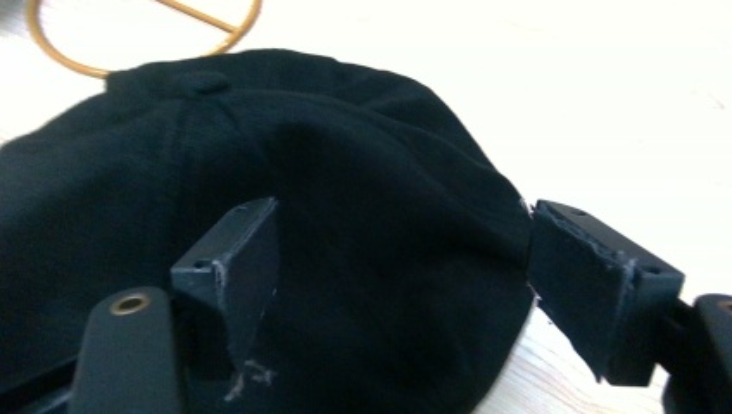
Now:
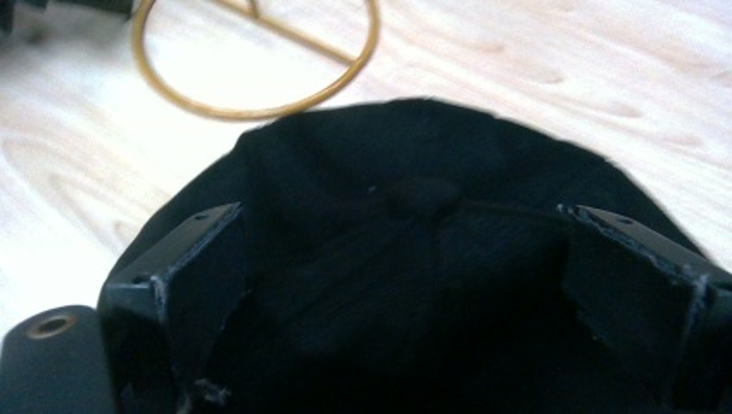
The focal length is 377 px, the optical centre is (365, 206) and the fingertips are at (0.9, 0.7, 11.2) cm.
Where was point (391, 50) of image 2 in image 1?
[271, 20]
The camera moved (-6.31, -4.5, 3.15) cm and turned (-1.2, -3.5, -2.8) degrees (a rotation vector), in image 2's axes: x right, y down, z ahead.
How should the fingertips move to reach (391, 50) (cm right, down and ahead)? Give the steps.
Same point in image 1: (271, 20)
Lens distortion: small
Corrected for the turn = (271, 20) rotated by (1.2, 3.5, 2.8) degrees = (304, 9)
Shift in x = 304 - 391 = -87 px
Pixels from centre = 304 - 365 = -61 px
Depth = (focal length × move right - pixels from centre × move ahead) / shift = (377 × (-6.31) - (-61) × 3.15) / (-87) = (-2378.87 - (-192.15)) / (-87) = -2186.72 / (-87) = 25.1 cm
Right of the camera = (x - centre x) × depth / focal length = (391 - 365) × 25.1 / 377 = 1.7 cm
Down from the camera = (y - centre y) × depth / focal length = (50 - 206) × 25.1 / 377 = -10.4 cm
Offset = (right, down, depth) - fingertips = (1.7, -10.4, 25.1) - (0.9, 0.7, 11.2) = (0.8, -11.1, 13.9) cm
Between the fingers? no
